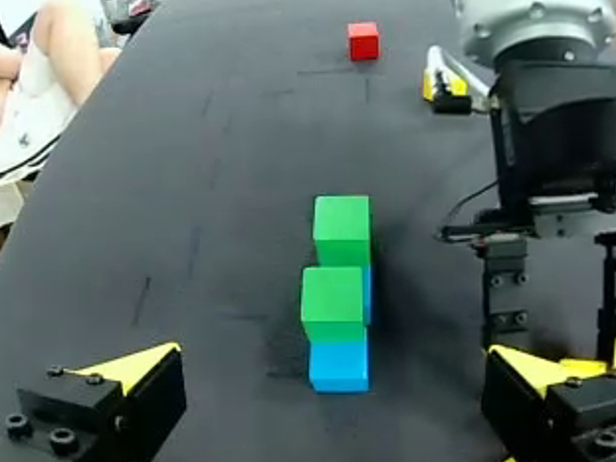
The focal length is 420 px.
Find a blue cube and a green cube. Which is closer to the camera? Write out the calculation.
Blue cube: at (337, 363), depth ≈ 20.6 cm
Green cube: at (341, 219), depth ≈ 23.2 cm
Compare the depths: 20.6 < 23.2
Closer to the camera: blue cube
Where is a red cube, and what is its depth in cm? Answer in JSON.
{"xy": [363, 32], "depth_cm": 41.5}
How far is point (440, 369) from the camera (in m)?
0.228
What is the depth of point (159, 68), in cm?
47.2
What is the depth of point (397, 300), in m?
0.260
